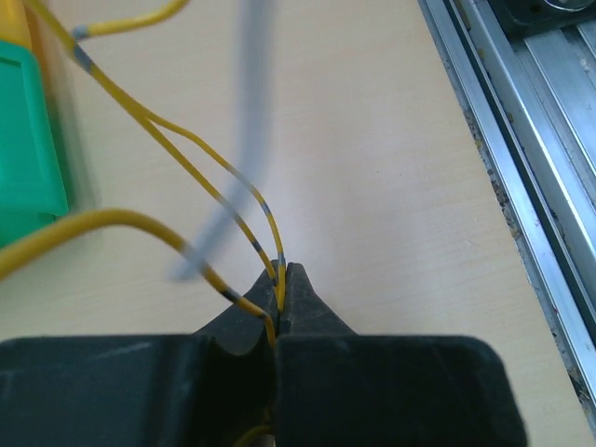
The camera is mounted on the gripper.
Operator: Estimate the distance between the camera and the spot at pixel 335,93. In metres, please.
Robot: 0.218 metres
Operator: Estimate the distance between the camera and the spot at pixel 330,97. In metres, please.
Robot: 0.218 metres
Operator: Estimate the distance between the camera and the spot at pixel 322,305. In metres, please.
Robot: 0.095 metres
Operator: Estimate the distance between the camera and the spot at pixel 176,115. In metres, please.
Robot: 0.231 metres
